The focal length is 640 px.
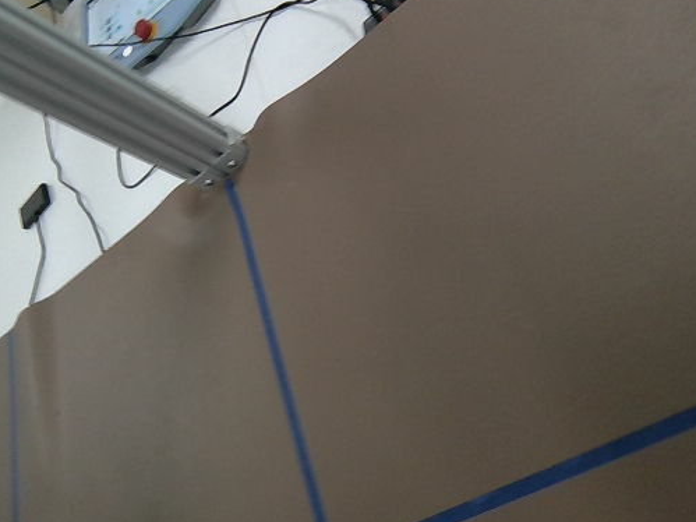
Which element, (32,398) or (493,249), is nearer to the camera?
(493,249)

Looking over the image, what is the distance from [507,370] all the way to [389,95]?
0.764 ft

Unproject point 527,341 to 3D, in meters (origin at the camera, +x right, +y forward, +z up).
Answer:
(0.112, 0.411, -0.050)

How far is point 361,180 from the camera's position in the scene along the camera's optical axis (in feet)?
1.65

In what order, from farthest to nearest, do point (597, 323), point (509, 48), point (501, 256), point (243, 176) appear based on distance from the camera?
1. point (243, 176)
2. point (509, 48)
3. point (501, 256)
4. point (597, 323)

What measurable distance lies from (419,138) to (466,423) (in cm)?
20.9

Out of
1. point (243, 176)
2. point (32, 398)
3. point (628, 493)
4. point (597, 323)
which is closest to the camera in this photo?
point (628, 493)

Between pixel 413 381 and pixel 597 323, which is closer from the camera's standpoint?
pixel 597 323

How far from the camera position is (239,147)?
56.9 centimetres

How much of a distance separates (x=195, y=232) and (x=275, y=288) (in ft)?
0.35

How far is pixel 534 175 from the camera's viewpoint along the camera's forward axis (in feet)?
1.44

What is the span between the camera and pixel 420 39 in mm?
511

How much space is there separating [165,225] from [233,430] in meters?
0.21

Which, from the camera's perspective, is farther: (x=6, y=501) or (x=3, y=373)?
(x=3, y=373)

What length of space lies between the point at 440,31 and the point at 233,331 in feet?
0.95

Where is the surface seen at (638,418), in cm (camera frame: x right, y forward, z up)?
(16.2, 37.2, -8.8)

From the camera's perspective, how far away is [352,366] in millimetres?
463

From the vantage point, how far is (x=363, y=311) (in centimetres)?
47.0

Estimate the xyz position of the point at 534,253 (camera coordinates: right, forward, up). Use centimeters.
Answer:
(12.0, 42.4, 0.5)

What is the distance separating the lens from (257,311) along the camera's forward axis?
0.51 m

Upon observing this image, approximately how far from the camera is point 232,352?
516mm

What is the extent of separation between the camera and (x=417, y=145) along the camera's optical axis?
1.595 feet

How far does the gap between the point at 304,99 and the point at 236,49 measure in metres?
0.29
